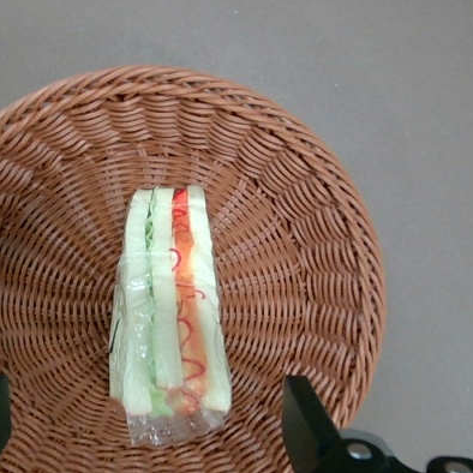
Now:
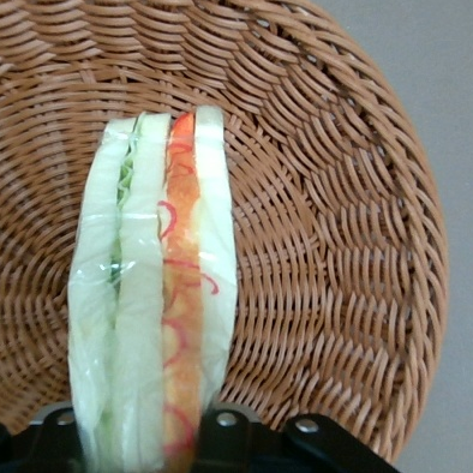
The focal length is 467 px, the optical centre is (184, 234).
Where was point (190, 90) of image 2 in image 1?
[211, 162]
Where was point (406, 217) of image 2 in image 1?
[355, 253]
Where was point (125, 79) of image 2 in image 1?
[167, 154]
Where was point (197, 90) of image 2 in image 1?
[216, 162]
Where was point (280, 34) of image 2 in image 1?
[271, 134]
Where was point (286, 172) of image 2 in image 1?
[277, 218]
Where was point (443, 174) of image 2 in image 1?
[392, 220]
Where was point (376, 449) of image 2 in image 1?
[336, 413]
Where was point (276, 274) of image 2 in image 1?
[270, 290]
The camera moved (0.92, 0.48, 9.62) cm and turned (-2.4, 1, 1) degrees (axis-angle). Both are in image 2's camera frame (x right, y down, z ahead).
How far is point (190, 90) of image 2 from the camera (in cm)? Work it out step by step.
In image 1: (211, 162)
Lens distortion: small
With the camera's turn undone = (211, 162) rotated by (2.4, -1, -1) degrees = (202, 142)
Parallax in y = 142 − 90 = 52 px
Pixels from centre = 142 − 234 = -92 px
Depth = (focal length × move down − pixels from centre × move ahead) / parallax = (467 × 0.48 − (-92) × 9.62) / 52 = (224.16 − (-885.04)) / 52 = 1109.2 / 52 = 21.3 cm
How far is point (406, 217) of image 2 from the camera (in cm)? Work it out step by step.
In image 1: (355, 253)
Lens distortion: small
With the camera's turn undone = (355, 253) rotated by (2.4, -1, -1) degrees = (346, 230)
Parallax in x = 346 − 406 = -60 px
Pixels from centre = 346 − 184 = 162 px
Depth = (focal length × move right − pixels from centre × move ahead) / parallax = (467 × 0.92 − 162 × 9.62) / (-60) = (429.64 − 1558.44) / (-60) = -1128.8 / (-60) = 18.8 cm
